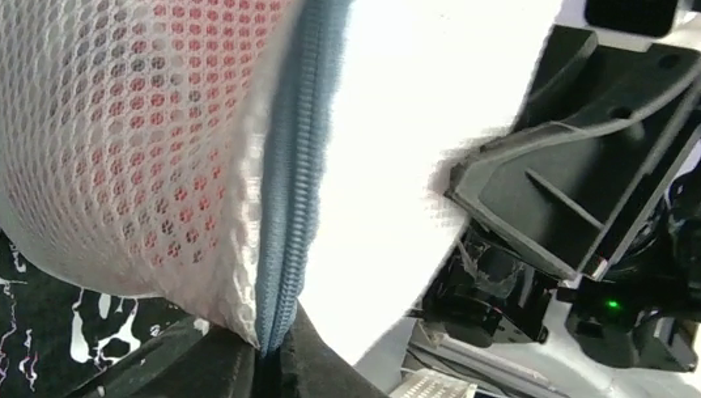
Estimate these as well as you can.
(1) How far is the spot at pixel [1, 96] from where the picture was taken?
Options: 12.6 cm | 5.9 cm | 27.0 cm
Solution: 12.6 cm
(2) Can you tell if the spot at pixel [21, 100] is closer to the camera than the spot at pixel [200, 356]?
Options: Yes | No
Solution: No
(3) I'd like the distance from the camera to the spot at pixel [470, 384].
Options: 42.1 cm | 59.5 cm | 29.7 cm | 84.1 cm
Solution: 84.1 cm
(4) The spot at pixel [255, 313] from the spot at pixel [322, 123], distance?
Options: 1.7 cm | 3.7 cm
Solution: 3.7 cm
